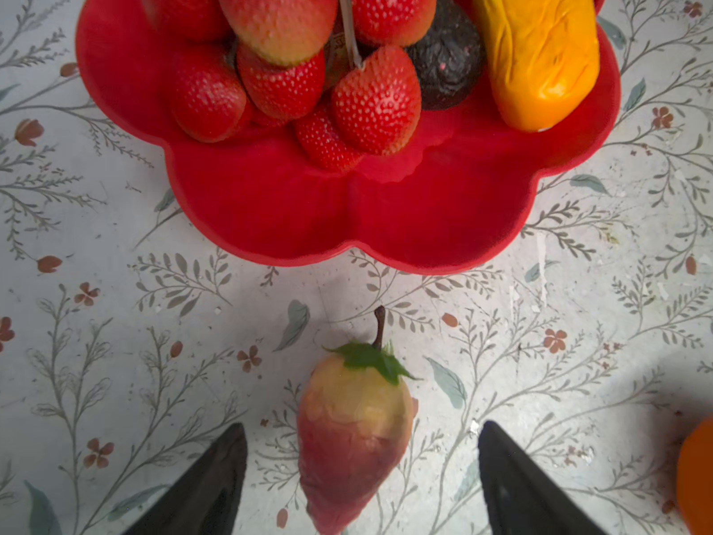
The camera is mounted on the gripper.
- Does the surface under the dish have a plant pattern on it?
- Yes, it is decorated with leaves, stems and small flowers.
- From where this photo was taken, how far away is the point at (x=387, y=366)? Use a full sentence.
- Seen from the camera, the point at (x=387, y=366) lies at a depth of 12.7 cm.
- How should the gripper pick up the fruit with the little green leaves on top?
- Close the jaws gently around its wider middle, keeping clear of the thin stem and leaves.
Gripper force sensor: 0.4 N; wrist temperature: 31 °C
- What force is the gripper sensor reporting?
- The gripper force sensor reads 0.4 N.
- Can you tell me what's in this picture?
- A red scalloped dish holding strawberries, a dark round fruit and a yellow-orange item sits on a floral-patterned surface, with a red-and-yellow strawberry-like fruit lying between two dark gripper fingers and part of an orange object at the right edge.
